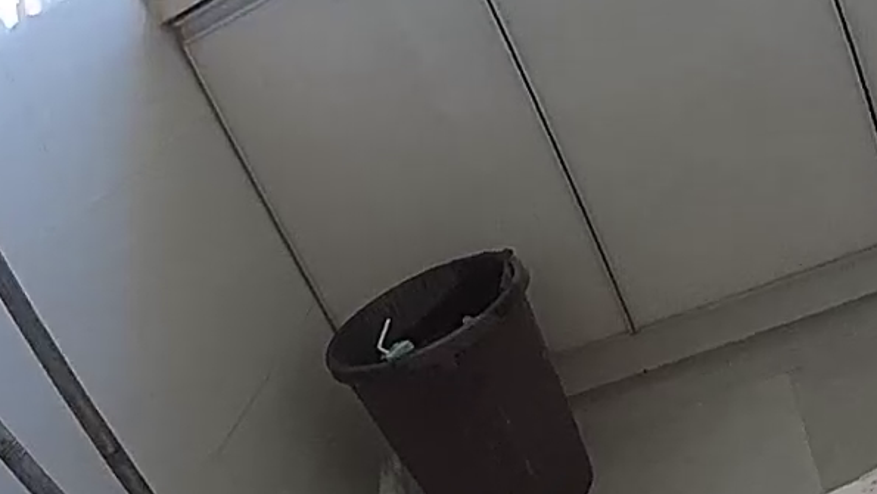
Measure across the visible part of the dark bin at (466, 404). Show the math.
Real span: about 21.4 cm
Opposite edges: (381, 432), (556, 374)
Apparent span = sqrt((556 - 381)^2 + (432 - 374)^2) = 184 px
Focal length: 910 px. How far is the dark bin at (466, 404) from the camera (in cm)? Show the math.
Depth = focal length * real span / apparent span = 910 * 21.4 / 184 = 105.8 cm
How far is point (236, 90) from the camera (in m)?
1.157
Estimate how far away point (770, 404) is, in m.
1.116
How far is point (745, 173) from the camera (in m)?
1.121
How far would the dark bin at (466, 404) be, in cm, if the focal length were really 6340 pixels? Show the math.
Depth = focal length * real span / apparent span = 6340 * 21.4 / 184 = 737.4 cm
